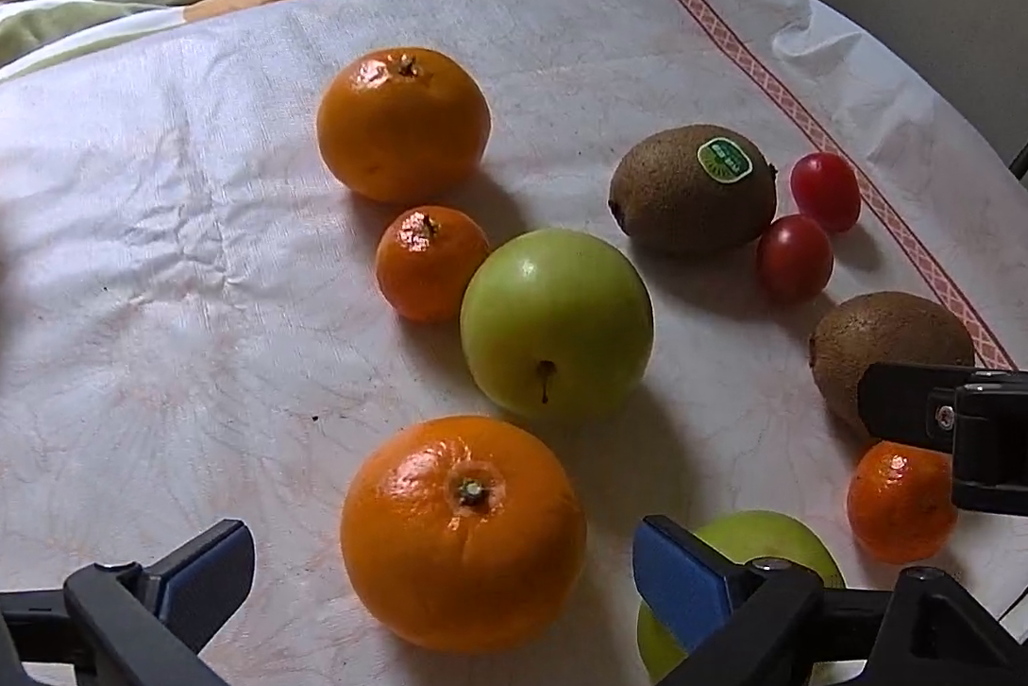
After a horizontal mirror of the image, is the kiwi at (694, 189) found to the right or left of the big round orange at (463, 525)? Left
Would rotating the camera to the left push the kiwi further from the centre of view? Yes
